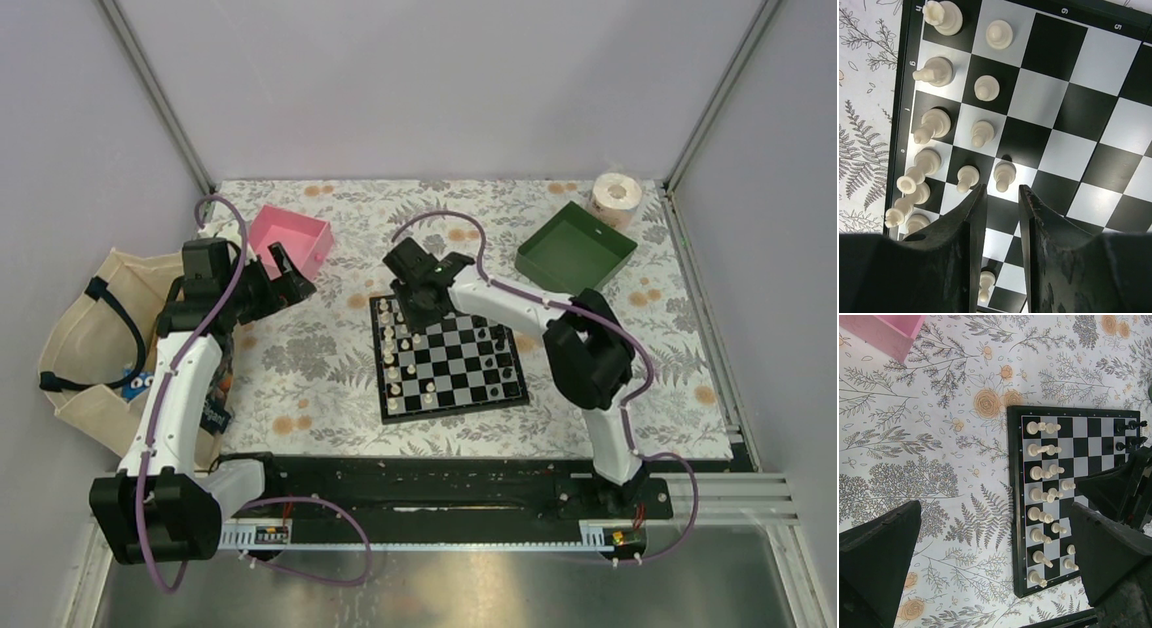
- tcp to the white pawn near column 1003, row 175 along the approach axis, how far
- about 2.5 centimeters
